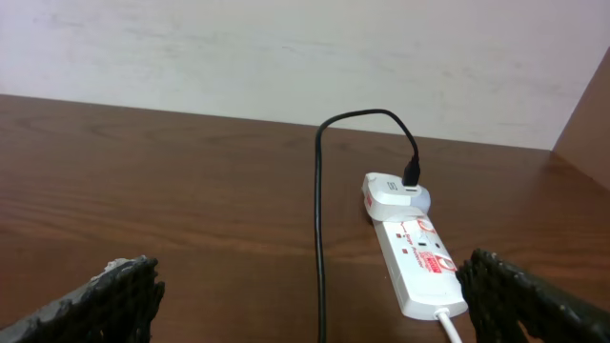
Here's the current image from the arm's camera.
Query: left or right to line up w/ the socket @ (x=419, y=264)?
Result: Right
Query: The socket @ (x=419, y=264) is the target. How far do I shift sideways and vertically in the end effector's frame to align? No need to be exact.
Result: 11 cm right, 14 cm down
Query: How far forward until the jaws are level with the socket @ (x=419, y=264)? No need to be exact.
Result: 16 cm
